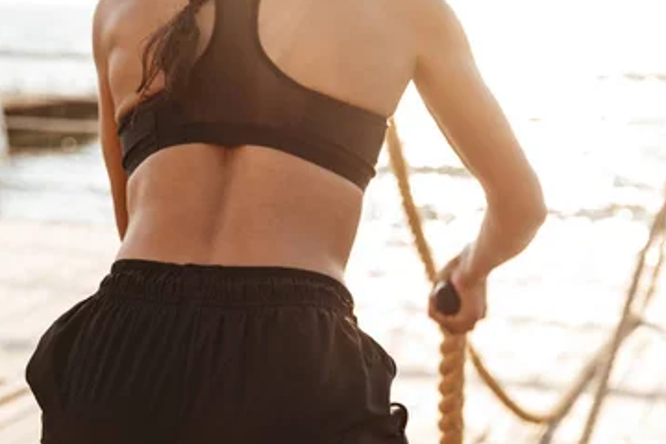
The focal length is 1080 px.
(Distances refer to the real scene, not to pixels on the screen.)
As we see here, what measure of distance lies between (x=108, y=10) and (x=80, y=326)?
400 millimetres

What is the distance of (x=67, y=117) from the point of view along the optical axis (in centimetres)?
3577

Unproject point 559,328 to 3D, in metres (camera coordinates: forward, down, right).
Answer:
(4.63, 0.46, 0.98)

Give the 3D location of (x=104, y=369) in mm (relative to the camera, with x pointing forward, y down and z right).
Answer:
(1209, 164, -255)

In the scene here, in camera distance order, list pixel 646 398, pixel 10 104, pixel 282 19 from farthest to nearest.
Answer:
pixel 10 104 > pixel 646 398 > pixel 282 19

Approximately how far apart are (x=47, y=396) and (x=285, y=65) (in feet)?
1.56

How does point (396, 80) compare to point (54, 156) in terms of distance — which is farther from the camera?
point (54, 156)

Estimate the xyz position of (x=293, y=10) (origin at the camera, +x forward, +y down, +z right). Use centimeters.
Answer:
(119, -23, -4)

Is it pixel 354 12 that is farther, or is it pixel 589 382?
pixel 589 382

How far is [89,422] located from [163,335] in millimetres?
134

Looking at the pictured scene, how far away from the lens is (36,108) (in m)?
33.3

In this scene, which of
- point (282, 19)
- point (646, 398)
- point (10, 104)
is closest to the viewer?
point (282, 19)

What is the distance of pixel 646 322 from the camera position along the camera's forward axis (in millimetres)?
4497

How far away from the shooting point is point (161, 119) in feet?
4.10

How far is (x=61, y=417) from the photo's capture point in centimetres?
124

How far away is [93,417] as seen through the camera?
1.20 meters

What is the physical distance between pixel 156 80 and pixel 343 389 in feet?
1.36

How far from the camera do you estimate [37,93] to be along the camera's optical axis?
33551mm

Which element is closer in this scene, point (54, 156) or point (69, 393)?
point (69, 393)

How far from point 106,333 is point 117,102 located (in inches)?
12.3

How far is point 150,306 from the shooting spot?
121 cm

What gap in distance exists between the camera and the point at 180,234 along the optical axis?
4.07 ft

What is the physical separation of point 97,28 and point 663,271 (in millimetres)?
4641
